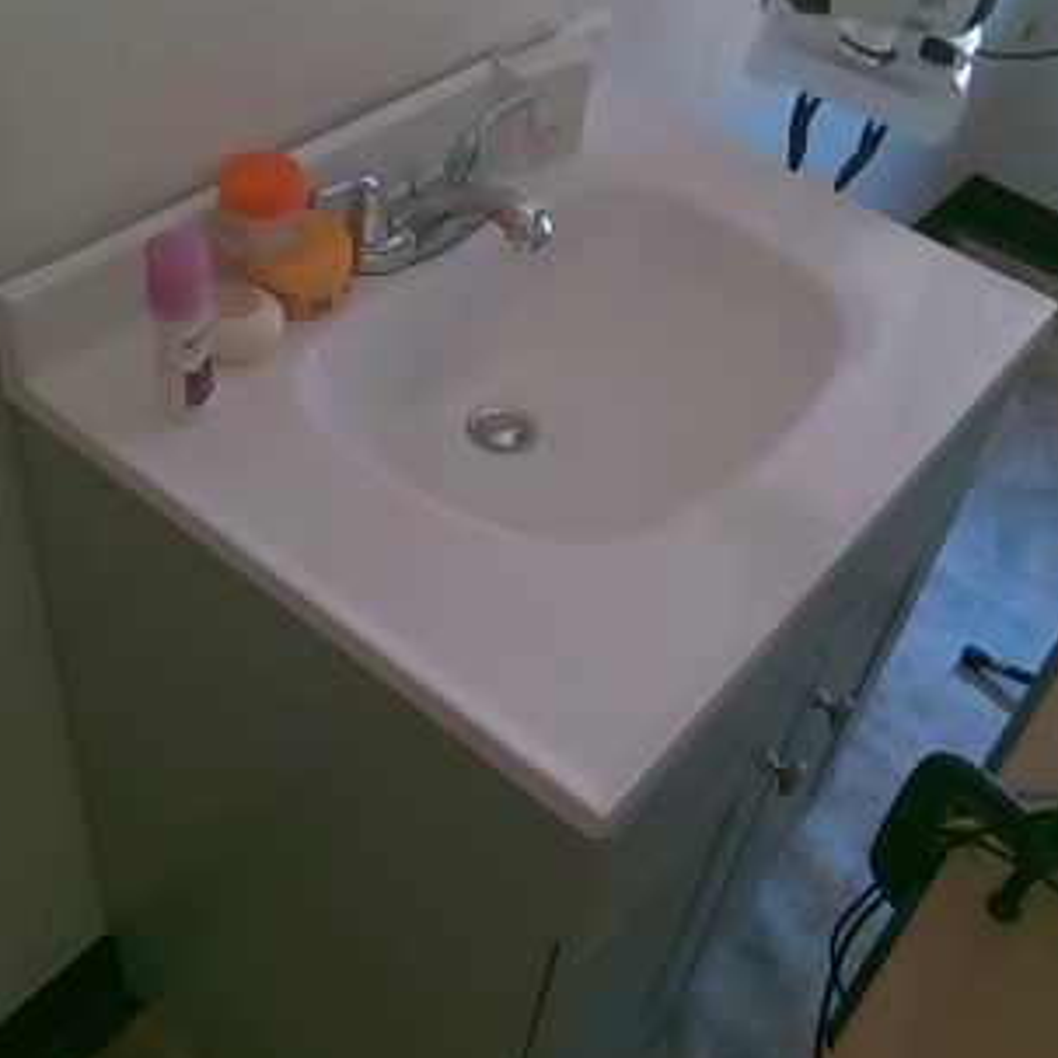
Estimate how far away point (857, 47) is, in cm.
120.2
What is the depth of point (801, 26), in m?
1.225
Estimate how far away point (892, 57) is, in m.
1.207
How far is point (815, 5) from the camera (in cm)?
105.6
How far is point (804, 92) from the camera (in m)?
1.270
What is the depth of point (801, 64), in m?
1.247
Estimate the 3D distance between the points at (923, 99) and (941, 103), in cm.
1.6
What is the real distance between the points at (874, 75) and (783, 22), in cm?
9.3
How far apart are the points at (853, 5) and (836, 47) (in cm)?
17.2
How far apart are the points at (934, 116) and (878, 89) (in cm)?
5.5
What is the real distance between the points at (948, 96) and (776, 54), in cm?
15.7
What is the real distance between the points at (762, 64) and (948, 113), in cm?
17.2
